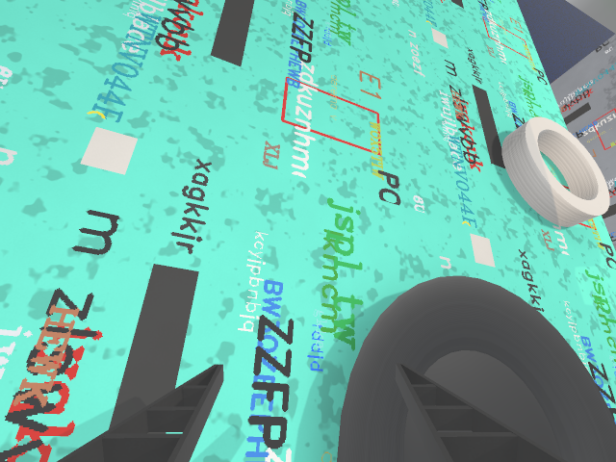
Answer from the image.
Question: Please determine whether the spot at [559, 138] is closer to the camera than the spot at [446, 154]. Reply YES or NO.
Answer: NO.

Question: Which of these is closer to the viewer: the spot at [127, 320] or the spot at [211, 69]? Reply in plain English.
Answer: The spot at [127, 320] sits closer.

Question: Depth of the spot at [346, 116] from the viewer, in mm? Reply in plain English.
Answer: That's 251 mm.

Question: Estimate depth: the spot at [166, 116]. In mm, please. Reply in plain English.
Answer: Maybe 190 mm.

